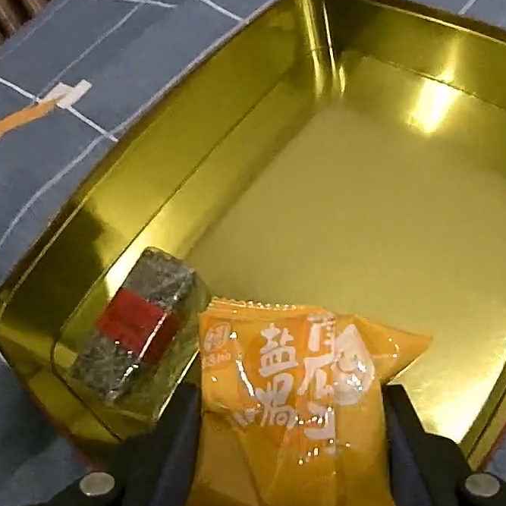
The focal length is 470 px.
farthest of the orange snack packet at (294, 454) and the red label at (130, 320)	The red label
